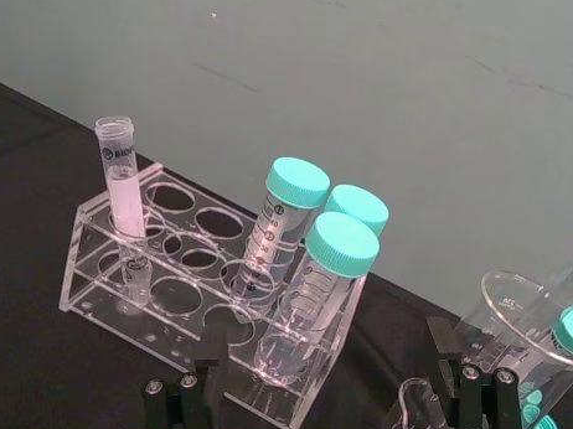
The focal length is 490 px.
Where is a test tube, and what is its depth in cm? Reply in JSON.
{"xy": [344, 246], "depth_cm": 22.6}
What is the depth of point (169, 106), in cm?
83.8
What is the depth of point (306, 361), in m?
0.250
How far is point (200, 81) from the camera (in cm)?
80.5
